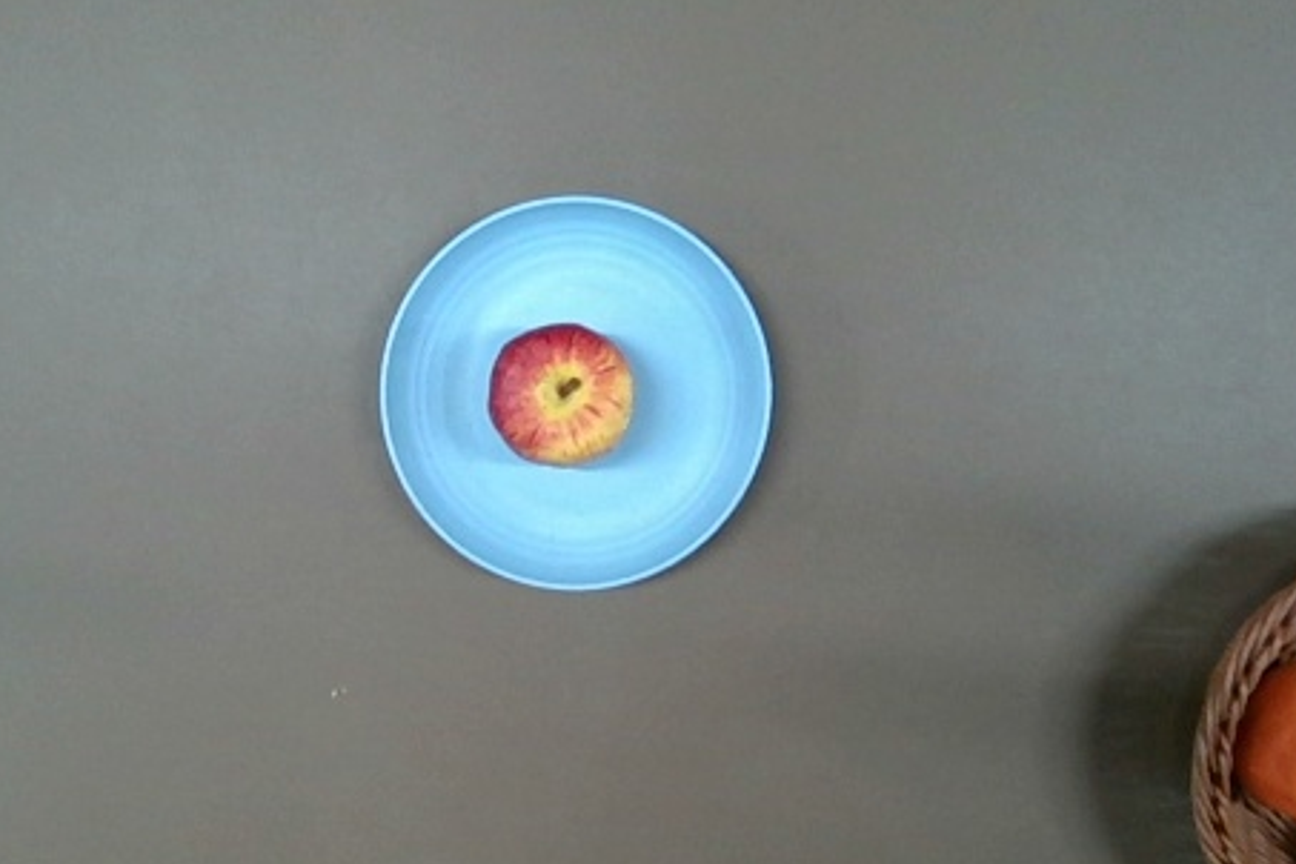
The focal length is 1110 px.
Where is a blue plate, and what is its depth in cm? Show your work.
Pixel: (607, 264)
Edges: (381, 393), (771, 393)
Apparent size = 771 − 381 = 390 px
Physical size ≈ 19.8 cm
Distance from the camera = focal length × physical size / apparent size = 1110 × 19.8 / 390 = 56.4 cm
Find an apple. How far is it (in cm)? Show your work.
Pixel: (565, 390)
Edges: (490, 394), (633, 394)
Apparent size = 633 − 490 = 143 px
Physical size ≈ 6.7 cm
Distance from the camera = focal length × physical size / apparent size = 1110 × 6.7 / 143 = 52.0 cm
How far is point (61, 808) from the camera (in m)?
0.645
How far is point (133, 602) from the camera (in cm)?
62.3
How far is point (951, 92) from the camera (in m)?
0.550
